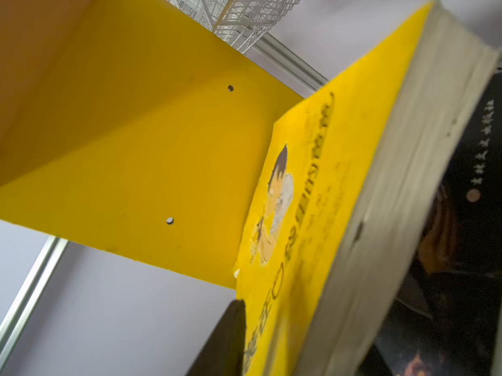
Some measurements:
the yellow cartoon book at (325, 293) L/R:
Right
the yellow cartoon book at (325, 293) depth estimate:
7.3 cm
gripper-frame up/down to the yellow cartoon book at (325, 293):
Up: 2.5 cm
